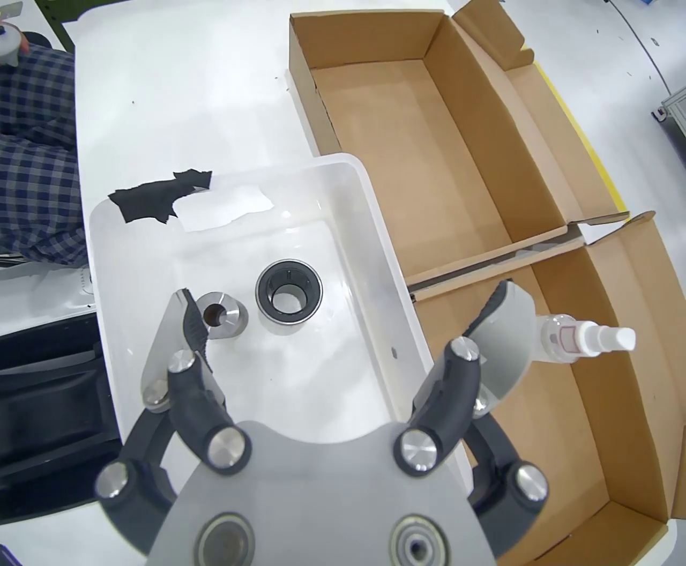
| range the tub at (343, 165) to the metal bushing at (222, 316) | 16cm |
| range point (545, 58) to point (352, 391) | 247cm |
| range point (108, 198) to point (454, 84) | 41cm |
